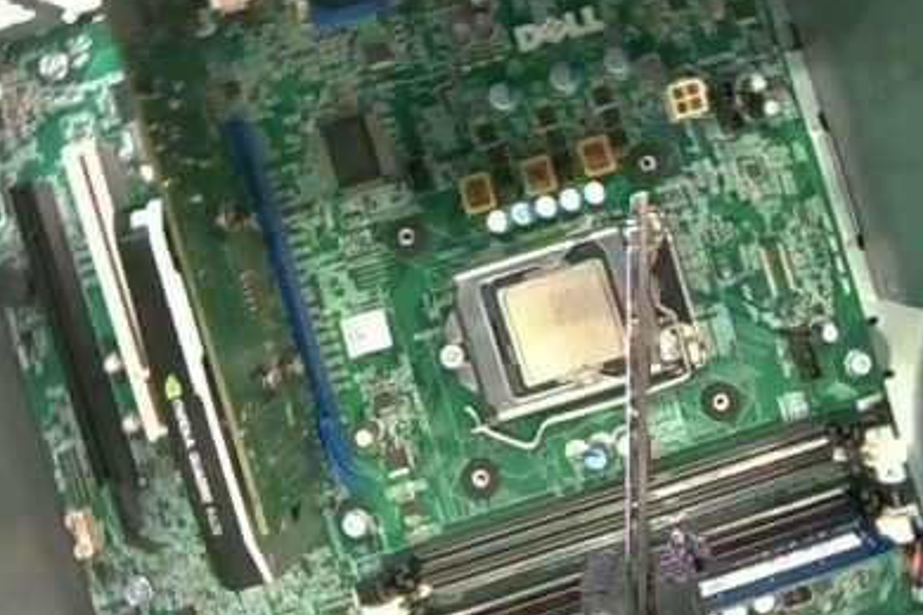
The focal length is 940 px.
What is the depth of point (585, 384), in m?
0.276
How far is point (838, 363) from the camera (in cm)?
28.4
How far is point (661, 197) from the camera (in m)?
0.283
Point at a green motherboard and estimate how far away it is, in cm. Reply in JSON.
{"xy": [377, 195], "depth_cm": 27.9}
